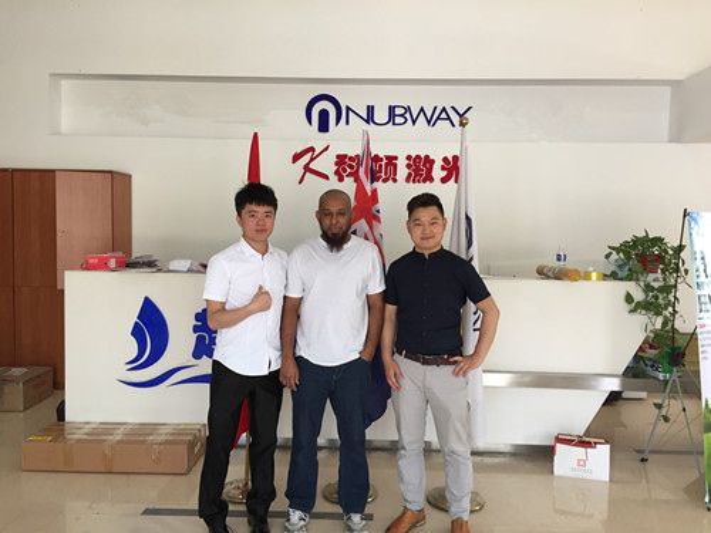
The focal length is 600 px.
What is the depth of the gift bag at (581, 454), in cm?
377.5
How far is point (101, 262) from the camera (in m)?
4.23
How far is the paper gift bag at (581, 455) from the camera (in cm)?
377.5
